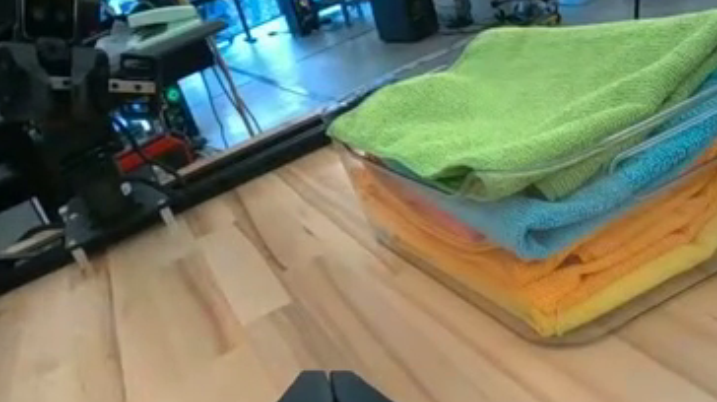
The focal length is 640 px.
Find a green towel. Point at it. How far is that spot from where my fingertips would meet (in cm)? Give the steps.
Where the fingertips would meet: at (339, 394), depth ≈ 10.9 cm
Green towel: at (556, 73), depth ≈ 38.0 cm
Ahead = object depth - fingertip depth = 38.0 - 10.9 = 27.1 cm
Right of the fingertips ≈ 15.6 cm
Down from the fingertips ≈ -14.5 cm
Total distance = sqrt(ahead^2 + right^2 + down^2) = sqrt(27.1^2 + 15.6^2 + (-14.5)^2) = 34.5 cm
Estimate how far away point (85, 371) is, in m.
0.500
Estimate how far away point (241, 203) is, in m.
0.707
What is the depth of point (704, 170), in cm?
32.4
